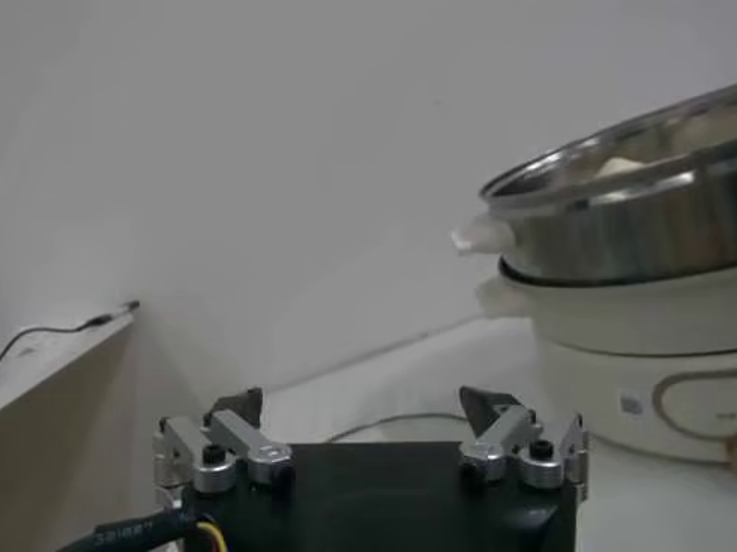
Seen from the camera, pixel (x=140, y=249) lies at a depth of 75.9 cm.
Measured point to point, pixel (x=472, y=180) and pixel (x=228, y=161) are 36.2 cm apart.
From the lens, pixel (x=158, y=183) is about 73.7 cm away.
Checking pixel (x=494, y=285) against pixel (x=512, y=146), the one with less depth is pixel (x=494, y=285).
